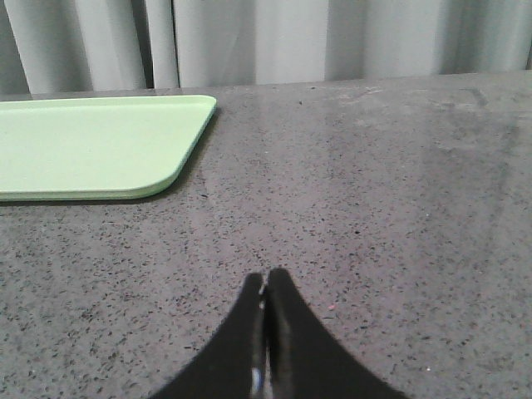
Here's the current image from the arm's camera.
I need to line up with the pale green tray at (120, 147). How far sideways?
15.2 centimetres to the left

If we only count the gripper's forward direction, how far is the pale green tray from the fingertips?
about 31.1 centimetres

